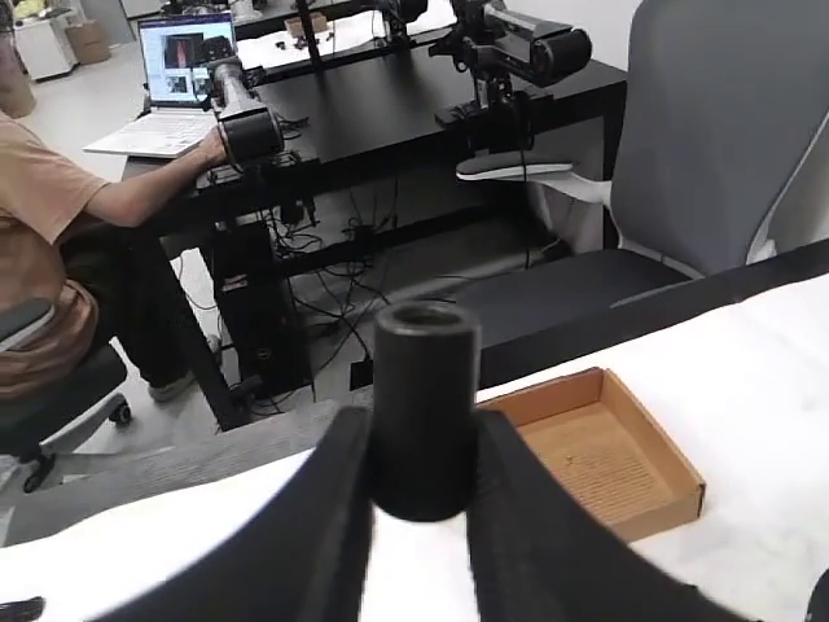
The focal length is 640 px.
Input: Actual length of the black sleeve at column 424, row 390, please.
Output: 0.036 m
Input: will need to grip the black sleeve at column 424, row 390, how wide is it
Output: 0.017 m
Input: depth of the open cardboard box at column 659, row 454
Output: 0.544 m
